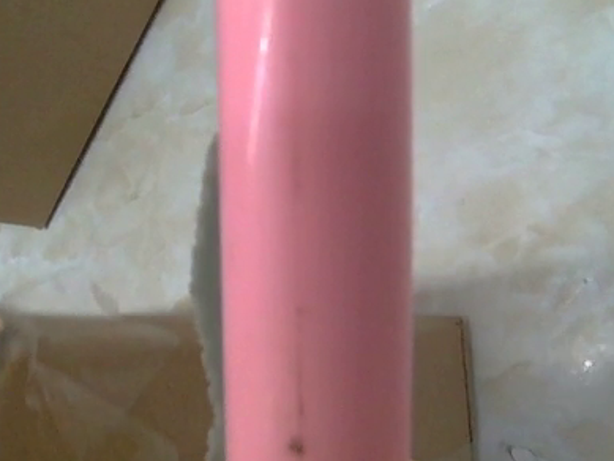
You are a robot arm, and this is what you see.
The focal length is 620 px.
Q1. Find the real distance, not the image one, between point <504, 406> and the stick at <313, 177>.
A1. Looks like 17.9 centimetres.

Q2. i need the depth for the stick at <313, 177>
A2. The depth is 4.6 centimetres.

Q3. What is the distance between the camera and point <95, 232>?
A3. That's 33.7 centimetres.

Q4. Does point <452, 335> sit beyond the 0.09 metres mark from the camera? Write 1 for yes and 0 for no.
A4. 1

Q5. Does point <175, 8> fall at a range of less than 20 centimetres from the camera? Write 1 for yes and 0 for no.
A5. 0

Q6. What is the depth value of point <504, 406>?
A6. It's about 20.2 centimetres away.

